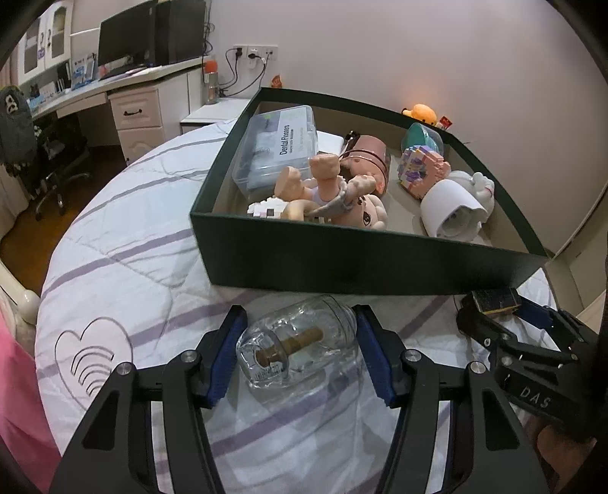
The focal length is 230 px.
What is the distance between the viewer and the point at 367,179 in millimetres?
106

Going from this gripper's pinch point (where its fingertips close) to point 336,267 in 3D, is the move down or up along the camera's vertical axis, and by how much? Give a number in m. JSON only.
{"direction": "up", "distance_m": 0.026}

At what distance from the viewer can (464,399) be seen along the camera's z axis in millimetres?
53

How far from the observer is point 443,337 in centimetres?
12.5

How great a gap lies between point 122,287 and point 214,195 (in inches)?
3.22

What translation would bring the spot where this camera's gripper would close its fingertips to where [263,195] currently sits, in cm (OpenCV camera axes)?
(-2.4, -7.4, 3.0)

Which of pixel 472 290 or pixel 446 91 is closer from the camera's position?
pixel 472 290

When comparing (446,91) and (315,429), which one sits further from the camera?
(446,91)

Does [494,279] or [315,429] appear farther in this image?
[494,279]

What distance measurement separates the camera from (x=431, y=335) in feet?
0.412

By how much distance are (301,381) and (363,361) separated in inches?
1.38

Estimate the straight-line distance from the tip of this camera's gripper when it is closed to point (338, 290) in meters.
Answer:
0.026

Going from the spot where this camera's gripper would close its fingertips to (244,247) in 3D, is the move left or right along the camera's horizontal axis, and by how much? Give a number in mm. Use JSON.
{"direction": "left", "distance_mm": 24}

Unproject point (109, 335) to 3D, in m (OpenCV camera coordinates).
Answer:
(-0.106, 0.047, 0.092)

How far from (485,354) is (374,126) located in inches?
11.08

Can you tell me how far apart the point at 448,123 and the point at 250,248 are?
147.8 centimetres

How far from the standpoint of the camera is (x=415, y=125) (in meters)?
0.241

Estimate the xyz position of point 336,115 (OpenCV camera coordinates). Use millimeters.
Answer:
(47, -168, 255)

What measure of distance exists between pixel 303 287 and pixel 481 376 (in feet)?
0.324

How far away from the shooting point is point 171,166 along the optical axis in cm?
19.1

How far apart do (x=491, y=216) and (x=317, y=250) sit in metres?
0.237

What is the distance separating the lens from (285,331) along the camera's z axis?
103 millimetres

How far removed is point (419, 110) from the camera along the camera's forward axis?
0.899 metres

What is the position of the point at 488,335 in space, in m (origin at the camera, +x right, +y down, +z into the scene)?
(0.120, 0.054, 0.105)

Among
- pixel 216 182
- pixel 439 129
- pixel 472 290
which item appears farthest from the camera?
pixel 439 129

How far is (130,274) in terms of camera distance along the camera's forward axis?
0.119 meters

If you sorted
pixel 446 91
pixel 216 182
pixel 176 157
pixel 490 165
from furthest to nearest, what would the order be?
pixel 490 165, pixel 446 91, pixel 176 157, pixel 216 182
